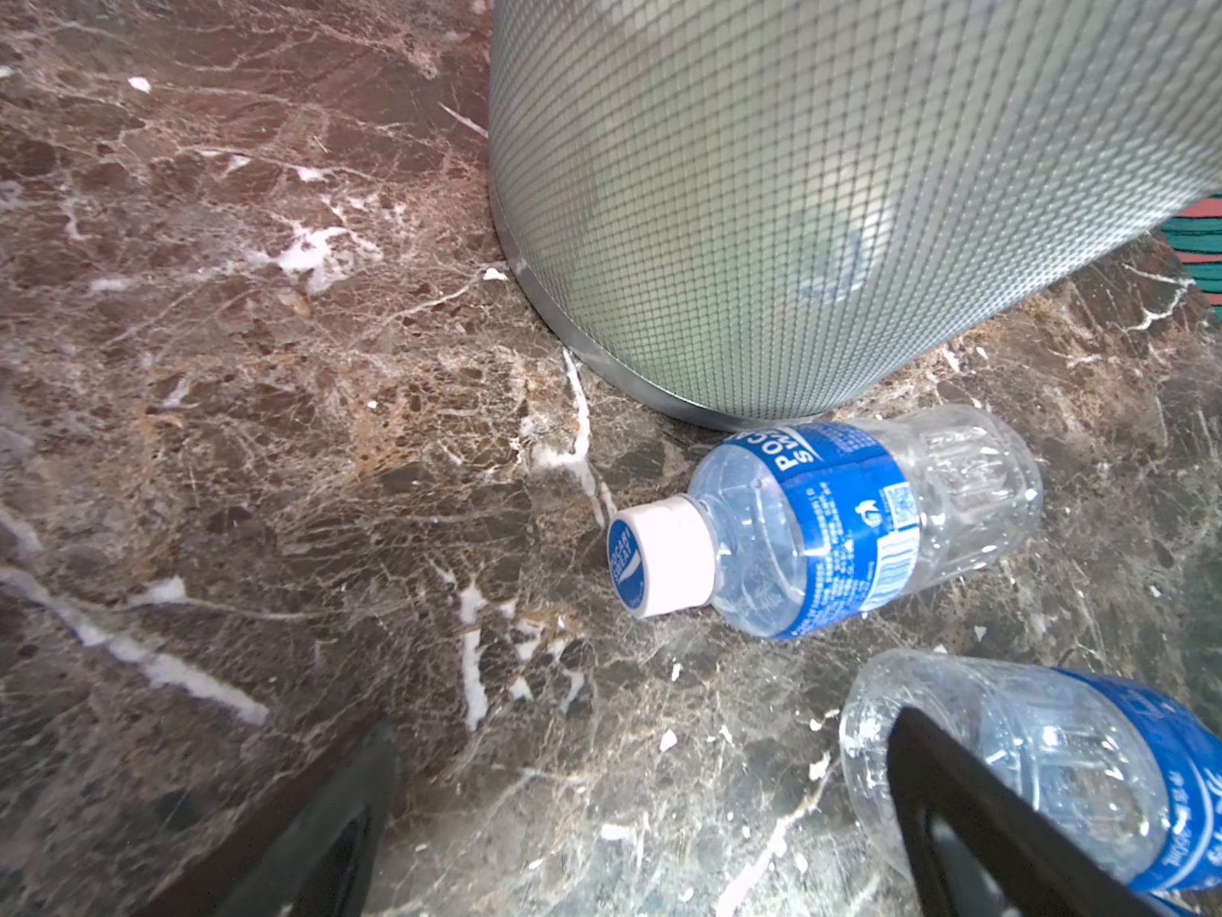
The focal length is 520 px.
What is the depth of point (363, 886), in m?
0.084
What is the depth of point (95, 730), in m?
0.125
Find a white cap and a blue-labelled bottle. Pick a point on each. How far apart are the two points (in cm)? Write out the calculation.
White cap: pixel (661, 542), depth ≈ 14.3 cm
Blue-labelled bottle: pixel (823, 520), depth ≈ 14.6 cm
Gap across the image ≈ 4.6 cm
Depth gap = 14.6 − 14.3 = 0.3 cm
Total distance = √(gap across the image² + depth gap²) = √(4.6² + 0.3²) = 4.6 cm
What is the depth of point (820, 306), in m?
0.148
